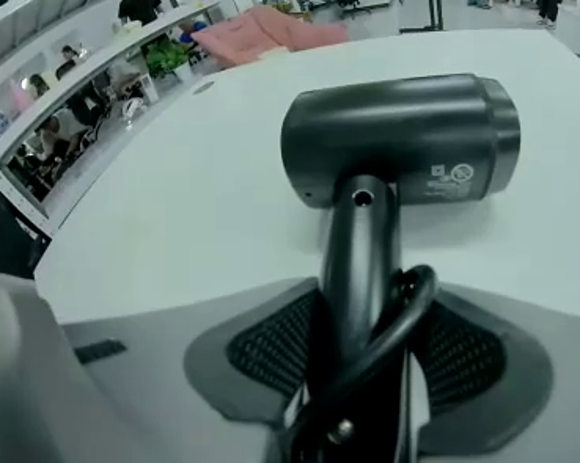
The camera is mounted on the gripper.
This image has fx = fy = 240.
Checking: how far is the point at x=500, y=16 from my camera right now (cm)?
136.1

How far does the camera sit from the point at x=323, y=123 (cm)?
10.8

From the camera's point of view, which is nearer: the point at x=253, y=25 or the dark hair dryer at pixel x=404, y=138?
dark hair dryer at pixel x=404, y=138

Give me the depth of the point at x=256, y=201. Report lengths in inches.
7.8

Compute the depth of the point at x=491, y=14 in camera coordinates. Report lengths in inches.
57.5

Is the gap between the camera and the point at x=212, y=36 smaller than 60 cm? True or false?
false

